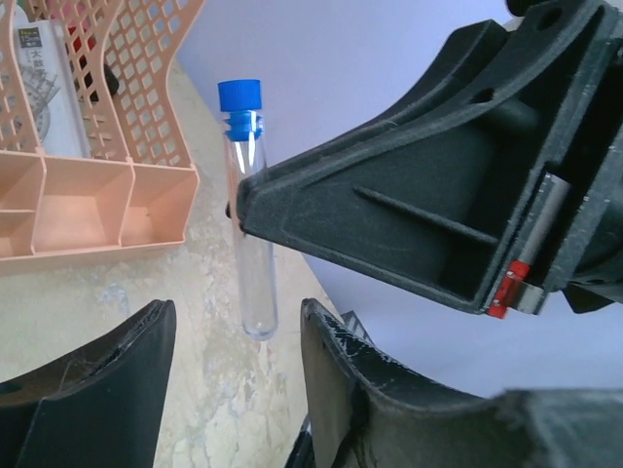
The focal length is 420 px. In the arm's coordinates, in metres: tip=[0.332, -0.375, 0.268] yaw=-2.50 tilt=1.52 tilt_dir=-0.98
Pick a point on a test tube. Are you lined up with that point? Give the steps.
Test tube: at (238, 92)
Going straight down, the gripper lands at: (236, 308)
Offset right in the image ≈ -0.045 m
Offset up in the image ≈ 0.033 m
Image right, in the arm's axes = (cos(yaw), sin(yaw)) = (cos(-2.50), sin(-2.50)) = (-0.801, -0.598)
Image up, in the arm's axes = (-sin(yaw), cos(yaw)) = (0.598, -0.801)
Move = offset right × image right + offset up × image up = -0.045 × (-0.801, -0.598) + 0.033 × (0.598, -0.801) = (0.056, 0.000) m
Goal = tip + move = (0.332, -0.375) + (0.056, 0.000) = (0.388, -0.375) m
Distance to move = √(0.056² + 0.000²) = 0.056 m
Lined up (within 0.02 m)? 0.056 ≥ 0.02, so no
